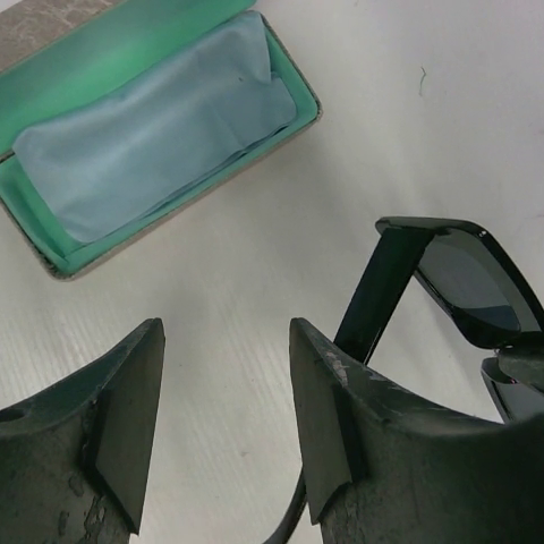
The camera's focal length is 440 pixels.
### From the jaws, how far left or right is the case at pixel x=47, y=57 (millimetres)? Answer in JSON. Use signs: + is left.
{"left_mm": 61}

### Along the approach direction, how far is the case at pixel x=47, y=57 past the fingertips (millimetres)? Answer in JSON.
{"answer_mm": 75}

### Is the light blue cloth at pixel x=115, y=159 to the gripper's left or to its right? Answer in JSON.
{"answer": "left"}

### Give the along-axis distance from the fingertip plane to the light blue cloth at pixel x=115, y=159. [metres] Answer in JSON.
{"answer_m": 0.106}

